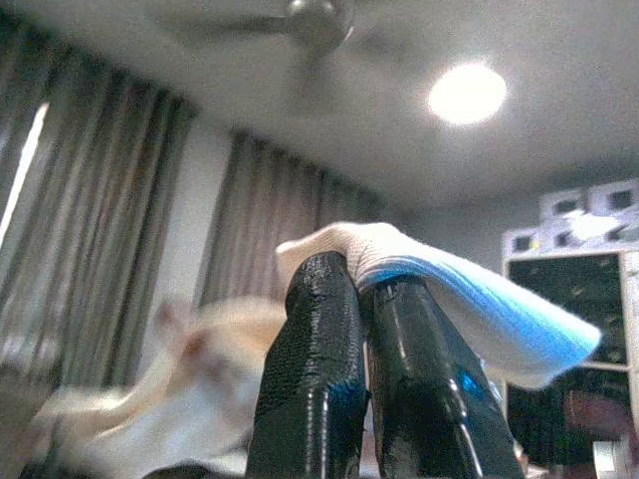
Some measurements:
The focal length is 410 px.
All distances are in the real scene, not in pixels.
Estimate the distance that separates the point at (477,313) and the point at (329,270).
0.033 m

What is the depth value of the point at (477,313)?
0.084 m

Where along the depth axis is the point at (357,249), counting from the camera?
0.090 m

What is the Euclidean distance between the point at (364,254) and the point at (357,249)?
0.004 m

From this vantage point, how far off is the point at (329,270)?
0.080 m

